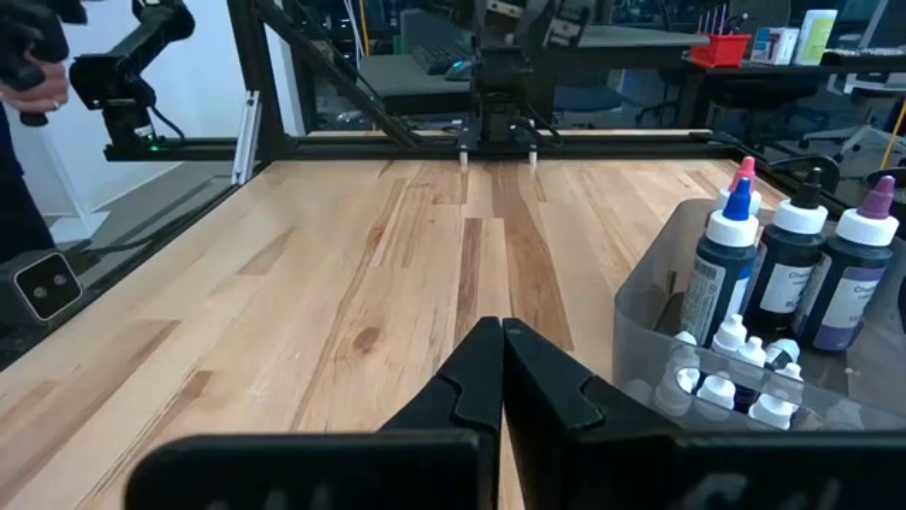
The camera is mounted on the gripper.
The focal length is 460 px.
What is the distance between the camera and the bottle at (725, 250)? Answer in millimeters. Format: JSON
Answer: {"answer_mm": 281}
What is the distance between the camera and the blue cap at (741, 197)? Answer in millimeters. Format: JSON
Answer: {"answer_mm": 279}
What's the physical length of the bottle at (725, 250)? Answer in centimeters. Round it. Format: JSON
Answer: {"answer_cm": 10}
